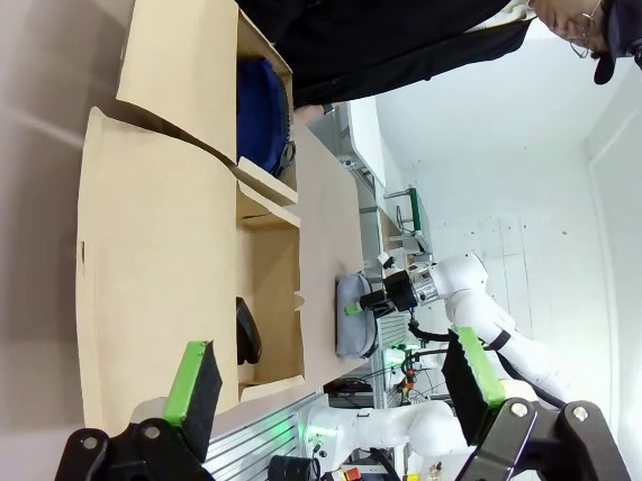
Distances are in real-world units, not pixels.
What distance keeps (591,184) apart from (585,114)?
0.664 meters

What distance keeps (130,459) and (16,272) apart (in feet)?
0.851

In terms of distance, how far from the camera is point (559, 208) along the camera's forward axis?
3119 mm

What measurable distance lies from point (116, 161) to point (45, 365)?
0.178 m

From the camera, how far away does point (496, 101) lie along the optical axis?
2757mm

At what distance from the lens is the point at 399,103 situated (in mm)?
2881

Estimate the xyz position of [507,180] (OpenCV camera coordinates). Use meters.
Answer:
(1.660, -0.532, 3.348)

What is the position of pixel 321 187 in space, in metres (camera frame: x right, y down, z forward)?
(0.000, -0.129, 0.979)

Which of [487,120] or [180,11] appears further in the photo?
[487,120]

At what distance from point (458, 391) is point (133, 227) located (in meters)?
0.256

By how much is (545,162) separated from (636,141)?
96.4 centimetres

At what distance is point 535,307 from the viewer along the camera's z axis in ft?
9.976

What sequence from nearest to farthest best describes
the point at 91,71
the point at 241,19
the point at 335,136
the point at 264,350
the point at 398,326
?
the point at 91,71 → the point at 241,19 → the point at 264,350 → the point at 335,136 → the point at 398,326

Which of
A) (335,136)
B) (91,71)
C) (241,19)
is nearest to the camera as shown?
(91,71)

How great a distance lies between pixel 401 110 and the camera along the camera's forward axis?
2948mm

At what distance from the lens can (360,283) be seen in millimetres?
1040

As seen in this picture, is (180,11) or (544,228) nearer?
(180,11)

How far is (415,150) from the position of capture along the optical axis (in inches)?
134.78

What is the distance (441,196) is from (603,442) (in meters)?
3.663

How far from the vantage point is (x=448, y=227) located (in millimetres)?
3485

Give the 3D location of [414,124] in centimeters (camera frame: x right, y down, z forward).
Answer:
(74.5, -92.5, 310.7)

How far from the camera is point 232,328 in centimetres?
39.6

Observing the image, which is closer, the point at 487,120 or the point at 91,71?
the point at 91,71
